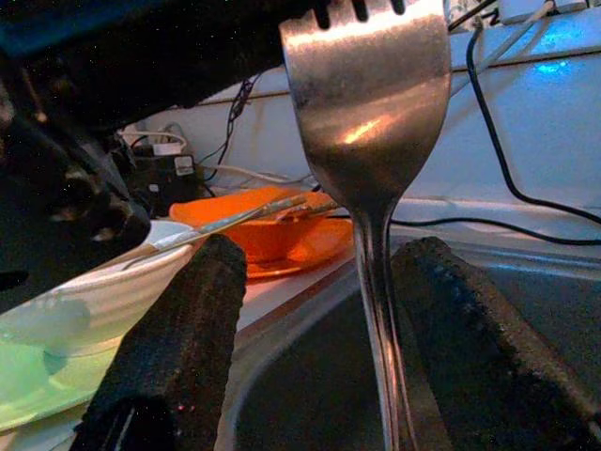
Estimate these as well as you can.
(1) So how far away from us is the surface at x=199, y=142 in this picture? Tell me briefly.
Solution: Around 0.748 m.
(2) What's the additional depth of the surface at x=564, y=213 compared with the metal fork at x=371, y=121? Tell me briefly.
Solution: by 0.313 m
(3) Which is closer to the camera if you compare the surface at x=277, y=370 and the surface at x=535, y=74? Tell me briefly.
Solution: the surface at x=277, y=370
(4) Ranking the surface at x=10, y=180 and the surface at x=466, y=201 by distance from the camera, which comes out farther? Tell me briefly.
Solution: Farther: the surface at x=466, y=201
